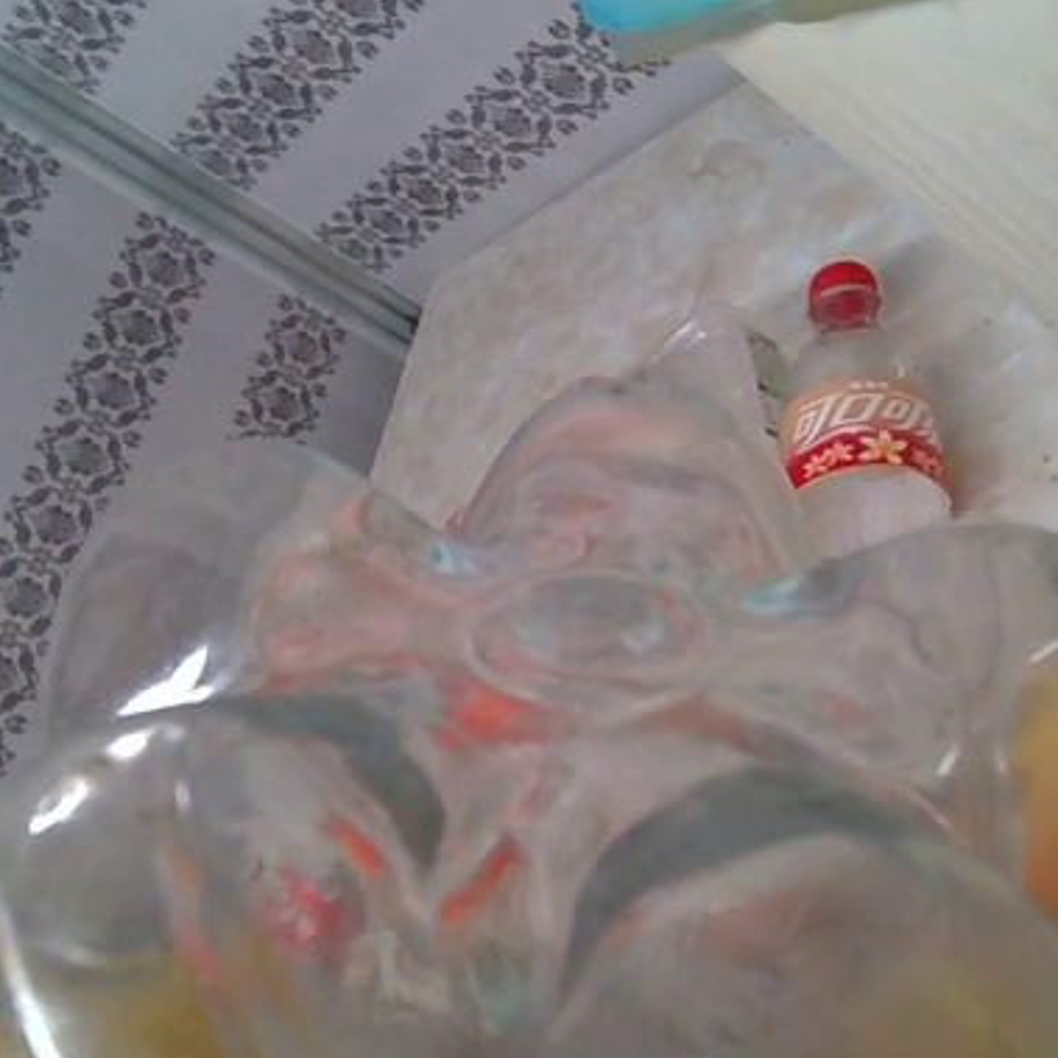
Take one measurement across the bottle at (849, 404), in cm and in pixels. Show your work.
Real span ≈ 5.3 cm
Opposite edges: (782, 428), (914, 383)
Span in the image = √((914 - 782)² + (428 - 383)²) = 139 px
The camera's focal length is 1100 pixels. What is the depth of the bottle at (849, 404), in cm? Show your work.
Distance from the camera = focal length × real span / span in the image = 1100 × 5.3 / 139 = 41.9 cm
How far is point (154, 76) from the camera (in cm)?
81.7
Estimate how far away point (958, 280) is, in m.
0.477
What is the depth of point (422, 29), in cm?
72.2
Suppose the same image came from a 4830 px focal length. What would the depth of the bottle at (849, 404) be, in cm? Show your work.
Distance from the camera = focal length × real span / span in the image = 4830 × 5.3 / 139 = 184.2 cm
